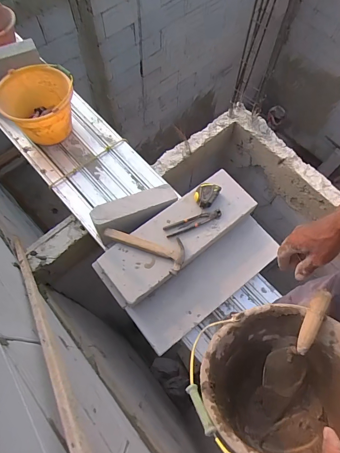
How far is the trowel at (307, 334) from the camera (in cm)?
60.4
